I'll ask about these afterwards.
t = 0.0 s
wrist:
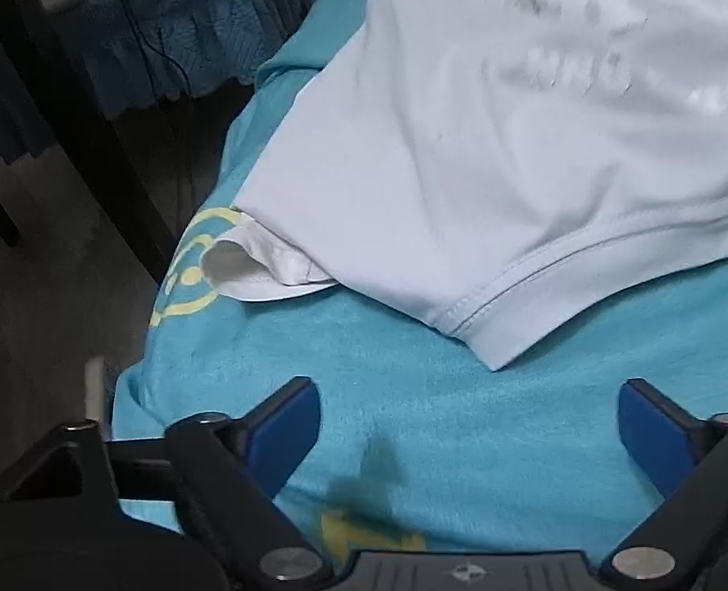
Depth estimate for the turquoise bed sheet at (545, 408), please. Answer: 7.4 in
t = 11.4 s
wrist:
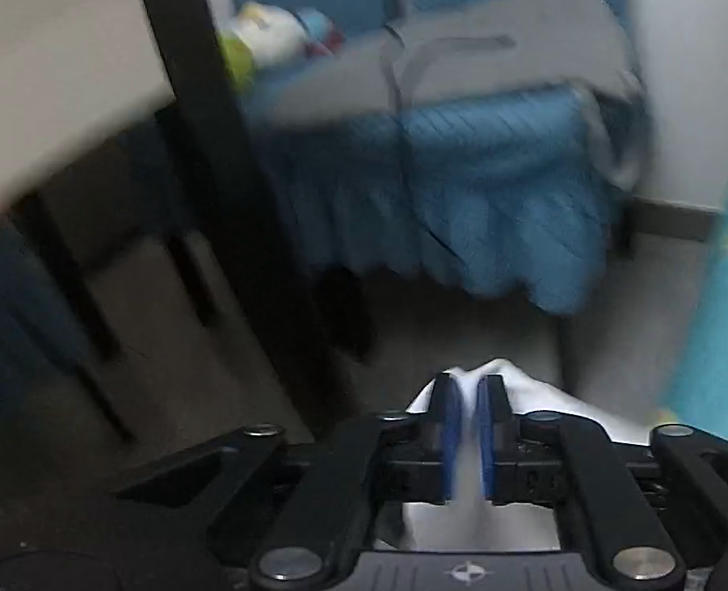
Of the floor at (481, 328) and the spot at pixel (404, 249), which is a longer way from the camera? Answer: The floor at (481, 328)
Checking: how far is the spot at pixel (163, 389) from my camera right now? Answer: 40.6 in
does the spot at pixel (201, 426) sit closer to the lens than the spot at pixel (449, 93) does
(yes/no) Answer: No
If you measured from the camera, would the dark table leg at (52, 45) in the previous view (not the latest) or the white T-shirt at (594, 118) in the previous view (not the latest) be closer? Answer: The white T-shirt
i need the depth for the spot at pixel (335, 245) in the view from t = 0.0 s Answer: 9.3 in
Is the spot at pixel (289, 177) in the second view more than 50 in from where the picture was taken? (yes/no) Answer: No
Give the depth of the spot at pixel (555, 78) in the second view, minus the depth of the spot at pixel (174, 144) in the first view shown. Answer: -20.3 in
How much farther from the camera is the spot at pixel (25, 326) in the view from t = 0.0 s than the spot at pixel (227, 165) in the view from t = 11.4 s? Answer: 22.3 in
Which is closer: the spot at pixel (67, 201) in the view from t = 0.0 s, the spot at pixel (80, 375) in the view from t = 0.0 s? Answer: The spot at pixel (80, 375) in the view from t = 0.0 s
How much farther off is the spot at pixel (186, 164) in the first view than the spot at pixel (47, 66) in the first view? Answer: 19.1 in
